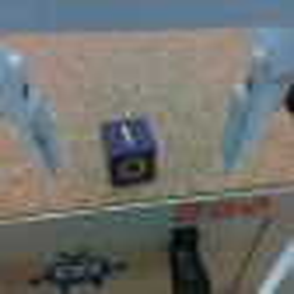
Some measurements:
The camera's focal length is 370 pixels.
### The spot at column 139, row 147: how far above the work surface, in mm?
36

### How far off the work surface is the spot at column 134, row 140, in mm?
36

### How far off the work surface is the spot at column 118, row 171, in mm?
18

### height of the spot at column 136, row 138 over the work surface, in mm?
36

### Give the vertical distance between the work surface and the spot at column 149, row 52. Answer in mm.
0

